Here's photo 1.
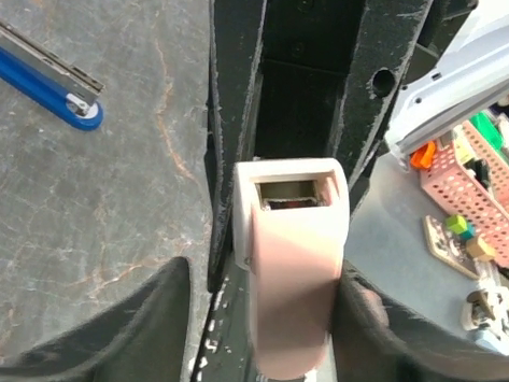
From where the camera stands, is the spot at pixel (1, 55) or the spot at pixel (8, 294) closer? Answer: The spot at pixel (8, 294)
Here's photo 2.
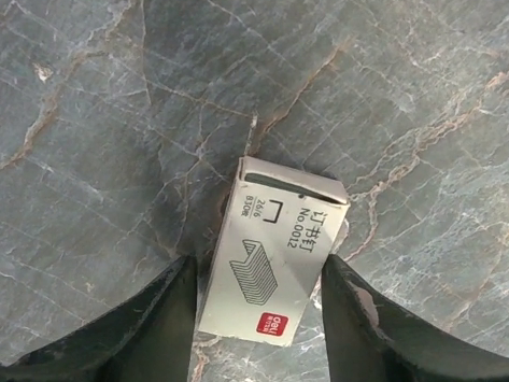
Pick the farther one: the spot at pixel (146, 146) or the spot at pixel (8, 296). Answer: The spot at pixel (8, 296)
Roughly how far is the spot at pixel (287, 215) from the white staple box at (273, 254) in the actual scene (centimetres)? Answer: Approx. 1.3 cm
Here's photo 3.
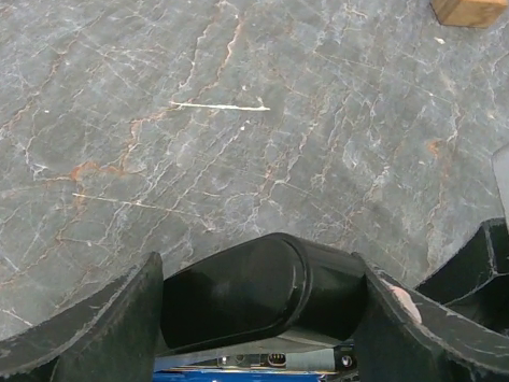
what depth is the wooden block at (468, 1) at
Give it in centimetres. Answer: Approx. 41.5 cm
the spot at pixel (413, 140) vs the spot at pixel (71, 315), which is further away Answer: The spot at pixel (413, 140)
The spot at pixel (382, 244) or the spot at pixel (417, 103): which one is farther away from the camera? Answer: The spot at pixel (417, 103)
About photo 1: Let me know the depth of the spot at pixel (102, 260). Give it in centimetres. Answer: Approx. 36.3 cm
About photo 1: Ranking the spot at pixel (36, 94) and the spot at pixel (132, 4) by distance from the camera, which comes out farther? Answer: The spot at pixel (132, 4)
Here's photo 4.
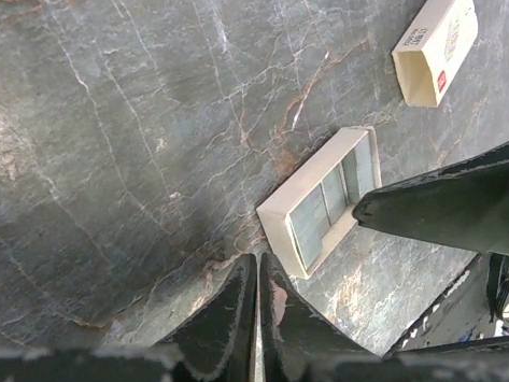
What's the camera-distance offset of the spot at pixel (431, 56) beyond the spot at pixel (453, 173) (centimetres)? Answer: Approx. 5.0 cm
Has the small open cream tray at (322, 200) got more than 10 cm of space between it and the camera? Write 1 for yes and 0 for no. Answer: 1
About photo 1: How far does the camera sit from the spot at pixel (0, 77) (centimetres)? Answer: Approx. 38.2 cm
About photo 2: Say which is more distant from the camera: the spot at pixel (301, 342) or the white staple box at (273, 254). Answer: The spot at pixel (301, 342)
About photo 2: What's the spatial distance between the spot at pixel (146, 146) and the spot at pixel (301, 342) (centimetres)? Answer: Approx. 9.1 cm
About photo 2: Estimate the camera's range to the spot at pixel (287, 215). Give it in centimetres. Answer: Approx. 12.5 cm
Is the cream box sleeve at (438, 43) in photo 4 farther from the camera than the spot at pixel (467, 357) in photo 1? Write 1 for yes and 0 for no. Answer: 1
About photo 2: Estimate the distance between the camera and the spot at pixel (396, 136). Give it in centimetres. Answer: Approx. 13.1 cm
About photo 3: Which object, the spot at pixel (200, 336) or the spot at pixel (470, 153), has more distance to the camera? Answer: The spot at pixel (470, 153)
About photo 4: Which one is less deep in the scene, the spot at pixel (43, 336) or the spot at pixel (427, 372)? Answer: The spot at pixel (427, 372)
